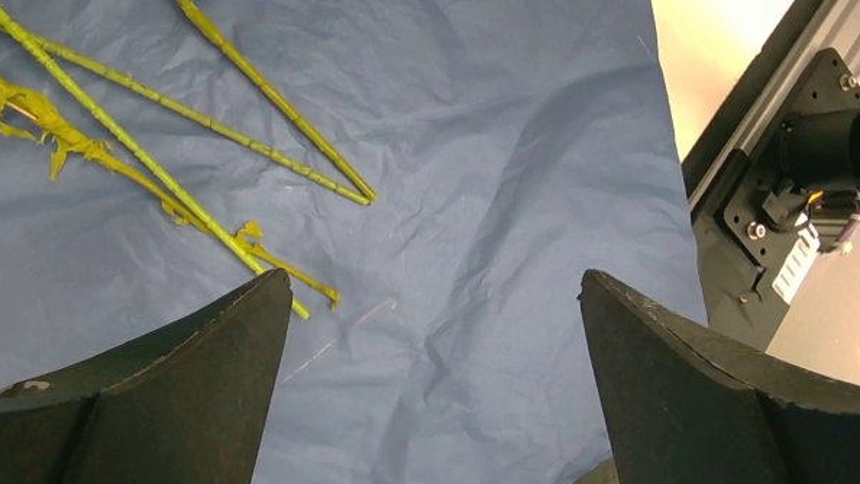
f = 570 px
Prompt: What is the current distance between the fingertips and the blue paper sheet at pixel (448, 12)?
A. 52.0cm
B. 25.4cm
C. 36.3cm
D. 74.5cm
Response: B. 25.4cm

